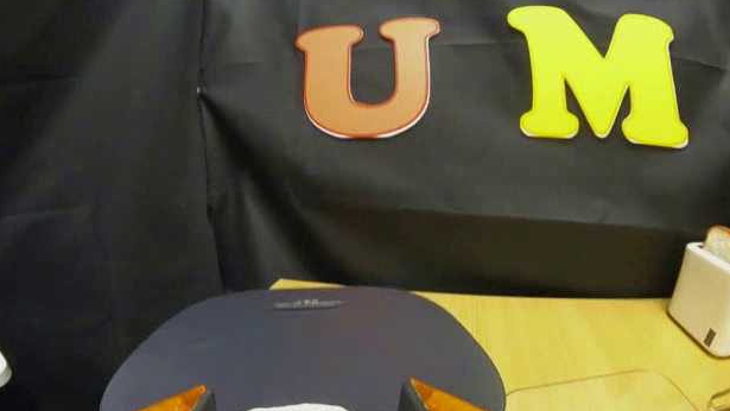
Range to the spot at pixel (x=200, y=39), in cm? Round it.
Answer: The spot at pixel (x=200, y=39) sits about 83cm away.
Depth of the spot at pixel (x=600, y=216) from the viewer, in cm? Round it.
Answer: It's 58cm away.
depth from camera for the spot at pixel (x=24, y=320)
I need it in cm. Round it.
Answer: I'd say 54cm.
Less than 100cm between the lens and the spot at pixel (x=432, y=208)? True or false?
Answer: true
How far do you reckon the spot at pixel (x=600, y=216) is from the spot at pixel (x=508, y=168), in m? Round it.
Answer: That's roughly 0.20m.
